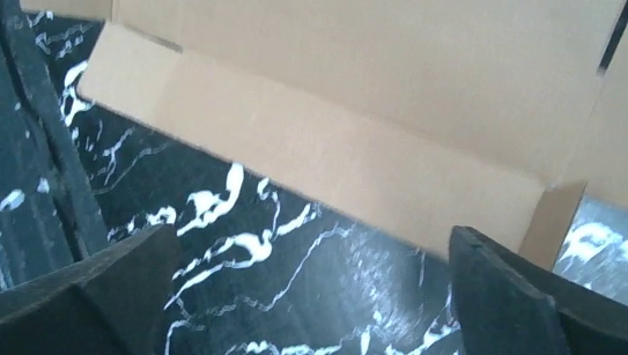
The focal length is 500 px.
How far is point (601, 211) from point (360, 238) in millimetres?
128

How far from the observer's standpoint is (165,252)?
142 mm

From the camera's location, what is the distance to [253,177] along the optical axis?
32.2 cm

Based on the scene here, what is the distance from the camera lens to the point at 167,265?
141 mm

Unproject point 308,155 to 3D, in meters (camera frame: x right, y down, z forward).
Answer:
(-0.003, -0.014, 0.309)

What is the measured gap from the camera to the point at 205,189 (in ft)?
1.096

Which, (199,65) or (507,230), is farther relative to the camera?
(199,65)

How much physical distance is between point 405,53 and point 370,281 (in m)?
0.132

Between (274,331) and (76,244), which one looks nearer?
(274,331)

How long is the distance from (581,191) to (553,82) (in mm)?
60

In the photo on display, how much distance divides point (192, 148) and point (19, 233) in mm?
167

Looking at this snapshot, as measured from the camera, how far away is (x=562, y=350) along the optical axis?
0.246 feet

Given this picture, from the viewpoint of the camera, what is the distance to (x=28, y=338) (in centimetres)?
7.9

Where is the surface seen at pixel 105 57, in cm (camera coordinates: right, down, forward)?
(-15.0, -8.7, 36.7)

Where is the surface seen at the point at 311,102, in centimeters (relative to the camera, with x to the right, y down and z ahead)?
(-0.1, -4.7, 31.3)

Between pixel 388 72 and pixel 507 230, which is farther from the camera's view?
pixel 388 72

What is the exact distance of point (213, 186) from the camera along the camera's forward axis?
332 millimetres

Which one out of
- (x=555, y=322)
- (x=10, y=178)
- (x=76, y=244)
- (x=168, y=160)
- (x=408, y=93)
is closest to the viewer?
(x=555, y=322)

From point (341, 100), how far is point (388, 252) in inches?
3.77

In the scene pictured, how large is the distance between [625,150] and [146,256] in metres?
0.234

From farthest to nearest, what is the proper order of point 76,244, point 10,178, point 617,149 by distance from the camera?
1. point 10,178
2. point 76,244
3. point 617,149

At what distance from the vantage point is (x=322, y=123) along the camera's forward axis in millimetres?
308

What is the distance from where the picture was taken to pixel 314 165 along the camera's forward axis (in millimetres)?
306
